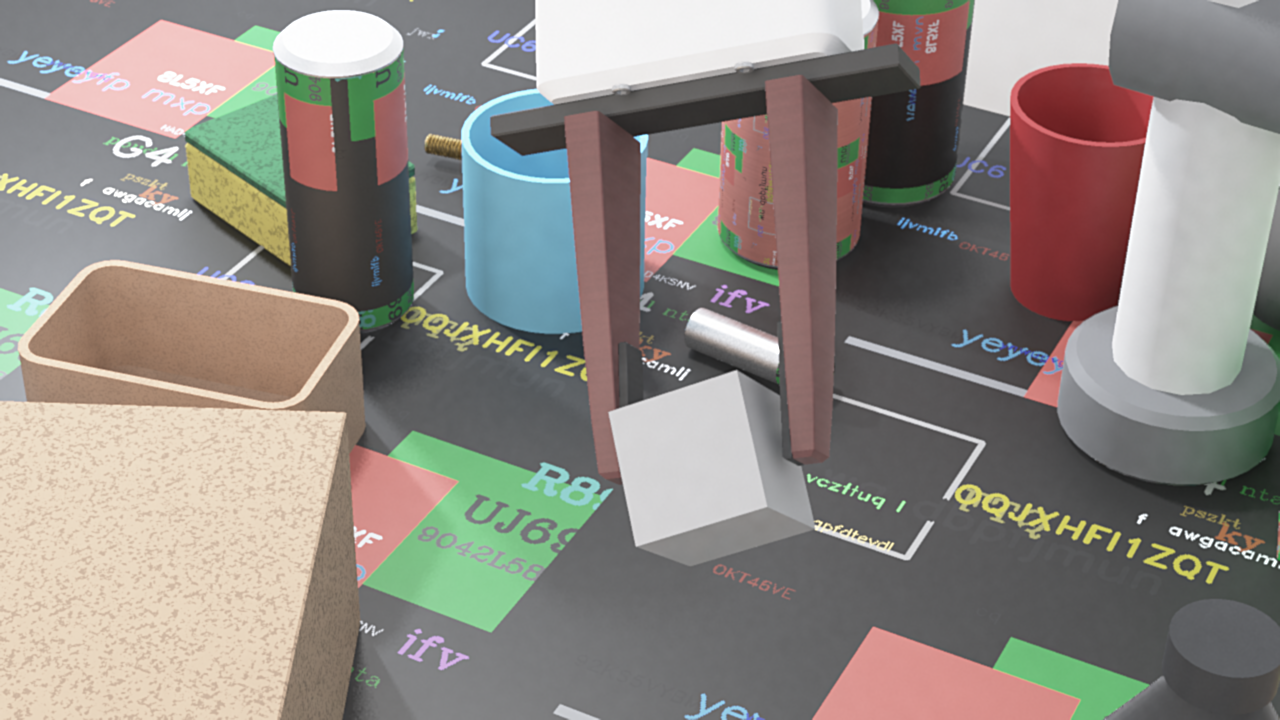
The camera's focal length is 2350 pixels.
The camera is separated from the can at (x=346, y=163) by 971mm.
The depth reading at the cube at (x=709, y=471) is 569mm.
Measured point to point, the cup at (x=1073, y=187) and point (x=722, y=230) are 169mm apart.
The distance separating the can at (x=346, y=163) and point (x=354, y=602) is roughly 206mm.
